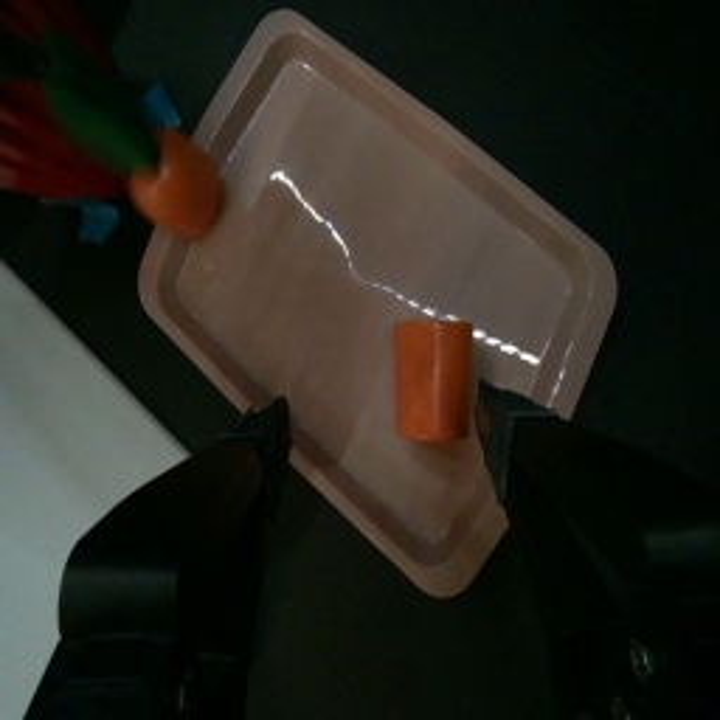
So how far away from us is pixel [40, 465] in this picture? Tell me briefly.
In camera coordinates, pixel [40, 465] has a depth of 248 mm.
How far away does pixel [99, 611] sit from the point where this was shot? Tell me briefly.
The depth of pixel [99, 611] is 69 mm.
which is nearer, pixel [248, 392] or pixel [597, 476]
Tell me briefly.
Of the two, pixel [248, 392] and pixel [597, 476], the one nearest the camera is pixel [597, 476].
